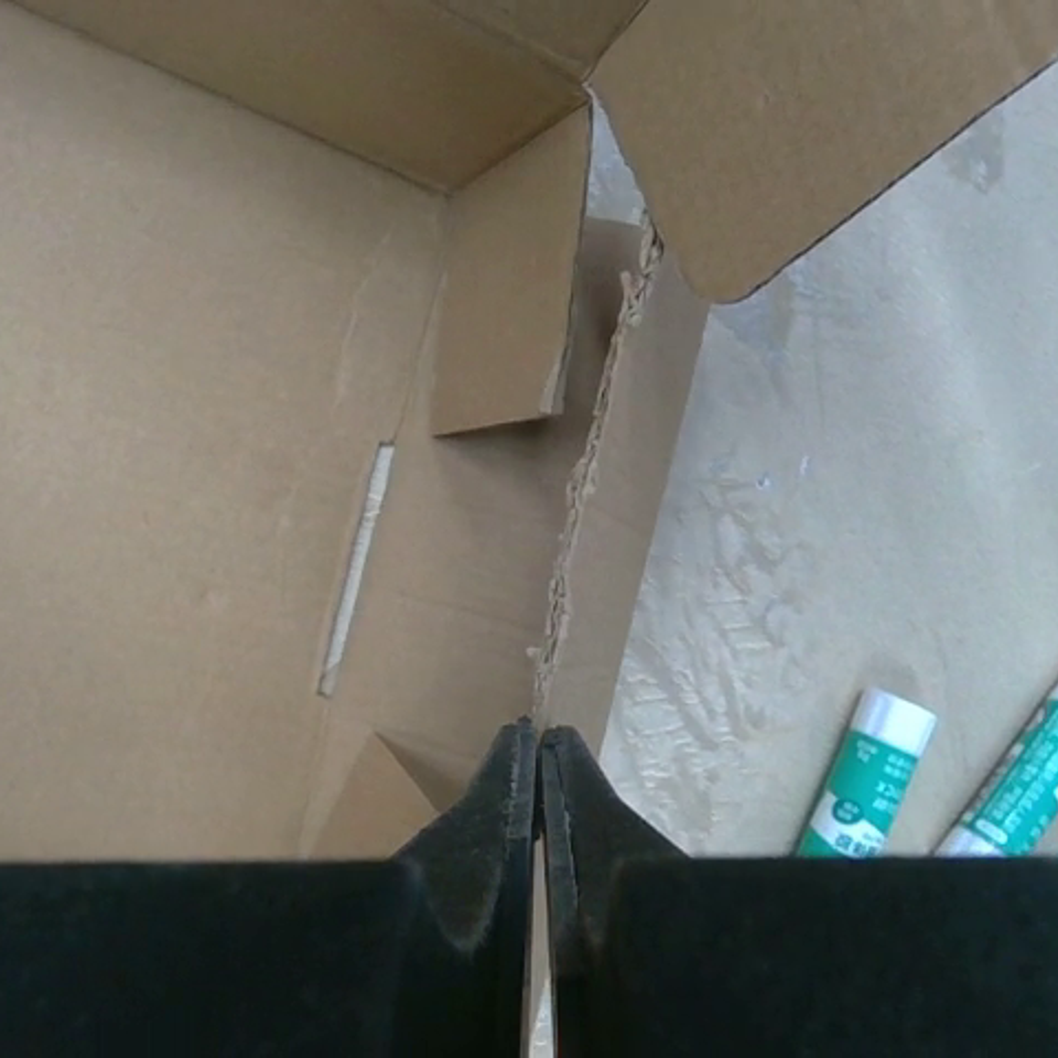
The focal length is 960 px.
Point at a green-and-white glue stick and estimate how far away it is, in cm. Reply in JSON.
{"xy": [889, 732], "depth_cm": 25.1}
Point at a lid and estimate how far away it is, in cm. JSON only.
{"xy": [779, 104], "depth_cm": 12.5}
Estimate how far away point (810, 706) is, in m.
0.262
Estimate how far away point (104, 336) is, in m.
0.194
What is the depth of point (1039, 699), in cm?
28.7
